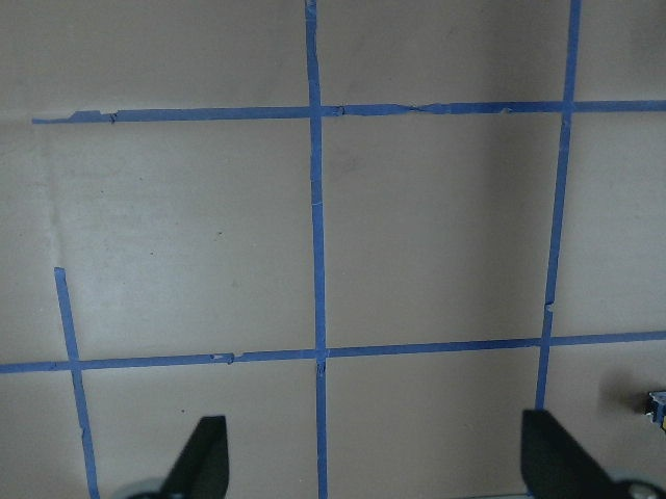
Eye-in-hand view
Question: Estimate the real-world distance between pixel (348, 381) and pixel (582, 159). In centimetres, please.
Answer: 32.3 cm

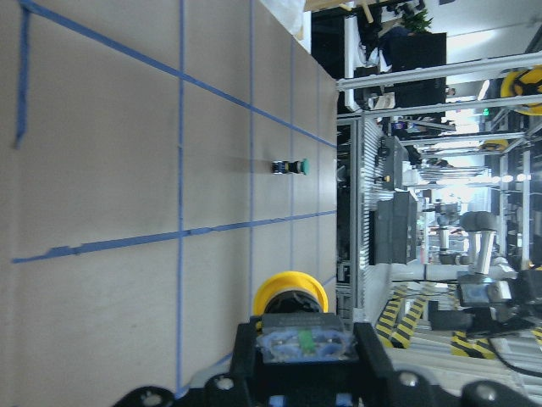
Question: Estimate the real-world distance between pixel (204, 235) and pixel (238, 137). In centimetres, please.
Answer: 20.9 cm

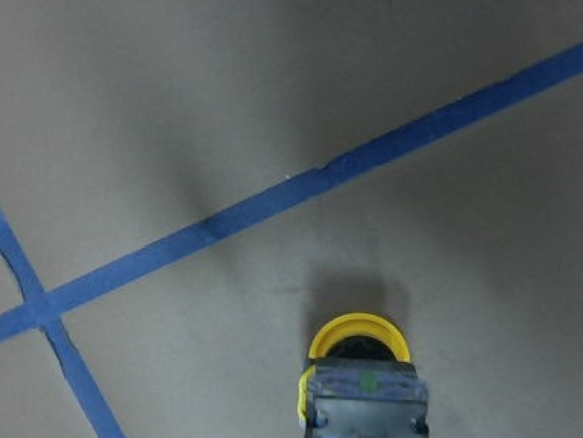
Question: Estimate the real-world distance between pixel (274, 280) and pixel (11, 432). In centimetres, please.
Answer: 12.3 cm

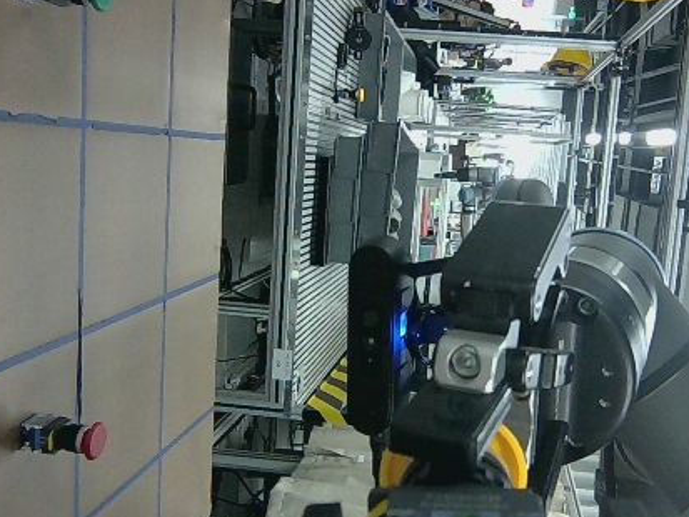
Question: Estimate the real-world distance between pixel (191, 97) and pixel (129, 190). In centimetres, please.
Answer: 23.6 cm

